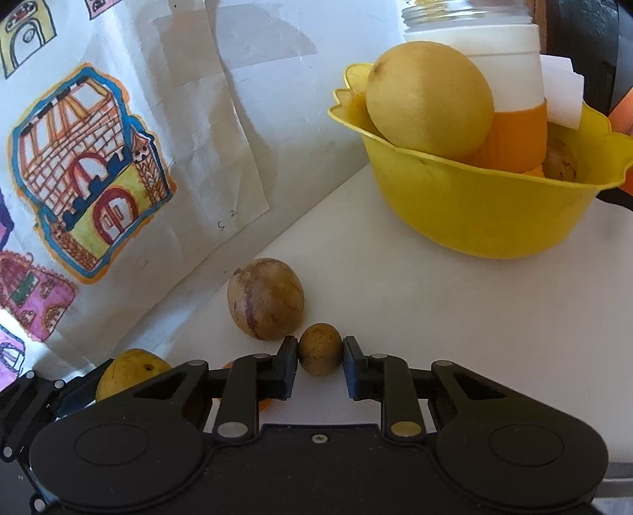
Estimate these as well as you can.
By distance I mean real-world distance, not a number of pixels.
As the crow flies, point (309,384) to point (381,98) is 0.153 m.
When point (277,171) and point (493,95) are compared by distance to the camera, the closer is point (493,95).
Point (536,73) appears at a camera distance of 0.101 m.
